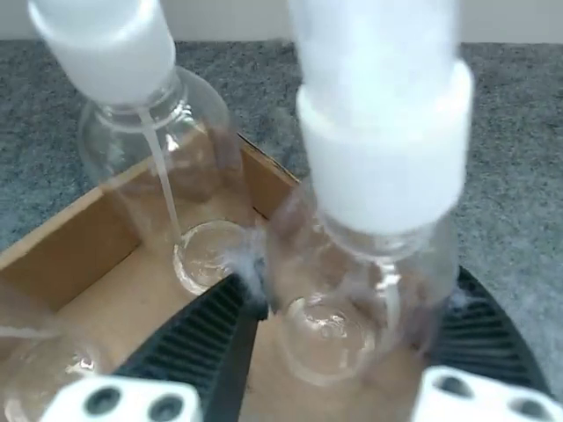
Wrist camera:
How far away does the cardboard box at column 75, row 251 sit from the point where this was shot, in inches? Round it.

The cardboard box at column 75, row 251 sits about 6 in away.

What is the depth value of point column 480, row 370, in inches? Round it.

Close to 3 in.

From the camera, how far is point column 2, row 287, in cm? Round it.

14 cm, roughly.

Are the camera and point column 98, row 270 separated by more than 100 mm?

yes

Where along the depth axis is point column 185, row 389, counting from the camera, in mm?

It's 76 mm away.

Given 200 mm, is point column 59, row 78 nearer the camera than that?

no

